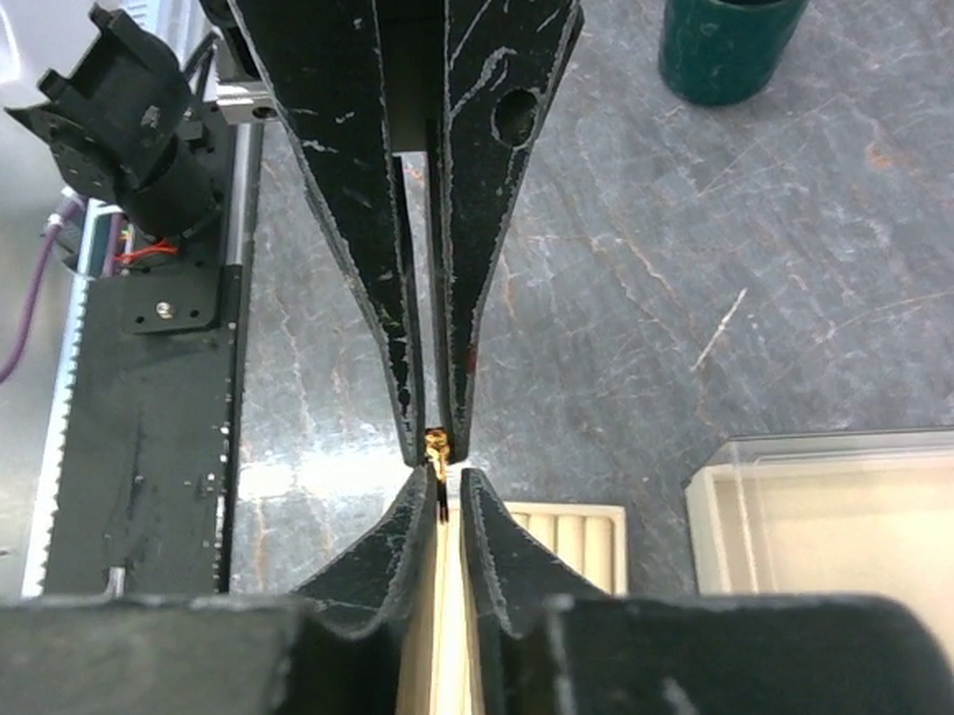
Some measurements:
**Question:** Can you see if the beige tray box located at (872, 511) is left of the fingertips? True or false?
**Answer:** False.

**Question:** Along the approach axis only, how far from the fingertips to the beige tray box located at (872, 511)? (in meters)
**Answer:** About 0.081 m.

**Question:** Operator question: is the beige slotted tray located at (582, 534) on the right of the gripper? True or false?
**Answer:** True.

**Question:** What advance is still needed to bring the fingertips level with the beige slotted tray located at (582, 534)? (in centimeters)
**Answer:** About 9.3 cm.

